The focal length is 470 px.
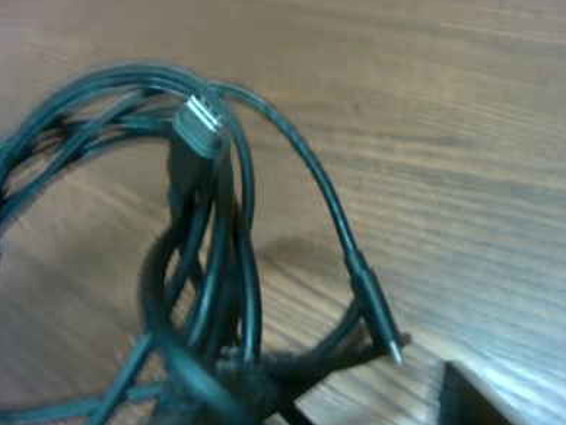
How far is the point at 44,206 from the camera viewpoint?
398mm

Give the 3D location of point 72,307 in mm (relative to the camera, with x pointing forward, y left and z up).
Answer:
(341, 141, -64)

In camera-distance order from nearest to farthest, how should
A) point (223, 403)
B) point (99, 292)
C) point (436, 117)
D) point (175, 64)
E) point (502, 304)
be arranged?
point (223, 403)
point (502, 304)
point (436, 117)
point (99, 292)
point (175, 64)

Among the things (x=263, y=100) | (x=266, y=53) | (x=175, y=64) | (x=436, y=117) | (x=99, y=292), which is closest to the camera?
(x=436, y=117)

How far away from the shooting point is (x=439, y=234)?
270mm

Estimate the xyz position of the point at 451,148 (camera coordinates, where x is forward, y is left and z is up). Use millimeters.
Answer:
(293, -108, 41)

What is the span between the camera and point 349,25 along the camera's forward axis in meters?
0.378

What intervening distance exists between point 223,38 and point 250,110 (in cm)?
9.4

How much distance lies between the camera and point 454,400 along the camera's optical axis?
8.1 centimetres

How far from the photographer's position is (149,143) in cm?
39.1

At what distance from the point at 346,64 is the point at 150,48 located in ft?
0.641

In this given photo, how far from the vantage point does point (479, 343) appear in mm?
235

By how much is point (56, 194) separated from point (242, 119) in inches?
6.37

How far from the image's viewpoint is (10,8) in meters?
0.577

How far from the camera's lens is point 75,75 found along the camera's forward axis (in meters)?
0.471

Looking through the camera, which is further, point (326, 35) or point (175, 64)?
point (175, 64)

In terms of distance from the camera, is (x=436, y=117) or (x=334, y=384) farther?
(x=436, y=117)

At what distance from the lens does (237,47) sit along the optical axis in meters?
0.411

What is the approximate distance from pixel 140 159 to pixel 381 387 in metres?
0.253

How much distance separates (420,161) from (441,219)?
0.146 ft

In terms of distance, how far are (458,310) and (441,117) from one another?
0.431ft

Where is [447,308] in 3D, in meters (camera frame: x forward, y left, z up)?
(0.250, -0.089, -0.053)

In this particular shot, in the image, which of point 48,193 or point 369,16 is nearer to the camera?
point 369,16
